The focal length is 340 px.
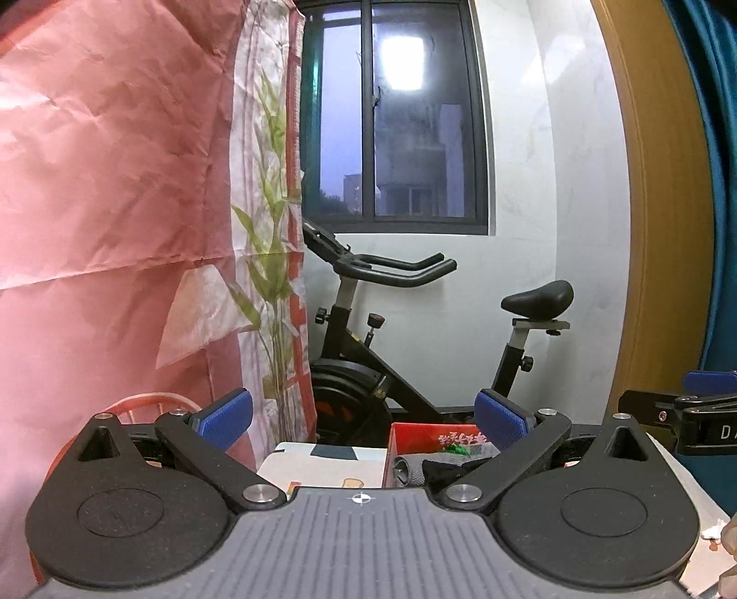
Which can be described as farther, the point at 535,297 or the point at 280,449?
the point at 535,297

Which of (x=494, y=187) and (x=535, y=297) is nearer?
(x=535, y=297)

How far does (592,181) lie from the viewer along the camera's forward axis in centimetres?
87.8

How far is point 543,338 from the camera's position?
4.295 ft

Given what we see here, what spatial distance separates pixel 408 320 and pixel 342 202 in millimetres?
599

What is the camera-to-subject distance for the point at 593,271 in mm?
922

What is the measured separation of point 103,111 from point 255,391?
581 millimetres

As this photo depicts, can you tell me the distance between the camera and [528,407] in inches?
53.94

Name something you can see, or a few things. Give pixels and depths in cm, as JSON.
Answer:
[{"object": "pink curtain", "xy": [101, 208], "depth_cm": 26.8}, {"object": "black exercise bike", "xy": [368, 363], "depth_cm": 113.0}]

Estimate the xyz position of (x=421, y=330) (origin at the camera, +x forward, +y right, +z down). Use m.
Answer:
(1.373, 0.232, 0.079)

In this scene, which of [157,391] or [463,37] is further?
[463,37]

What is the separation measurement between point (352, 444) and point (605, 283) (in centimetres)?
99.1

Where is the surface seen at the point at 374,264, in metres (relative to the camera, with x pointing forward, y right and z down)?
(1.296, 0.043, -0.172)

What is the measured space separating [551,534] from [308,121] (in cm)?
173.2

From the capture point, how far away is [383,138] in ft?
4.574

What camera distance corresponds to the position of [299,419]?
897mm

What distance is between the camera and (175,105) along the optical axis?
358mm

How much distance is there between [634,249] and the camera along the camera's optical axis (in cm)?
66.8
